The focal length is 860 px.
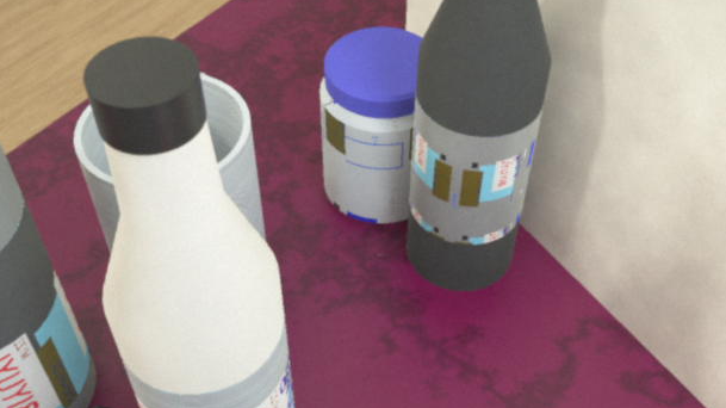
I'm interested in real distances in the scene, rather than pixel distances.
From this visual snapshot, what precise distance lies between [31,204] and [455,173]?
26.2 centimetres

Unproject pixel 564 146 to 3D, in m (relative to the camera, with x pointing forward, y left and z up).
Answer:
(0.432, -0.102, 0.029)

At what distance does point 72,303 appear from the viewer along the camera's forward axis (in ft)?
1.515

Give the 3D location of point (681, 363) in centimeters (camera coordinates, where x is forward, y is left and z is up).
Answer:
(42.2, -15.8, -7.9)

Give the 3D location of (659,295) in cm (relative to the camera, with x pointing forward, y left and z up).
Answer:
(41.4, -14.5, -4.5)

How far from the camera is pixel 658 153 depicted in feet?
1.228

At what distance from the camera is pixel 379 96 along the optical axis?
0.428 metres

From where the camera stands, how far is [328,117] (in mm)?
454

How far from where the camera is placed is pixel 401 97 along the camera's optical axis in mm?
429

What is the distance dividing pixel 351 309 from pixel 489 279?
7.7 centimetres

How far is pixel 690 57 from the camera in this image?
33.6 cm

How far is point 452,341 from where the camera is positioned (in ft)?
1.460

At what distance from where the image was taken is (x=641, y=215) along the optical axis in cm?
40.1

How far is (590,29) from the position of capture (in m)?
0.380
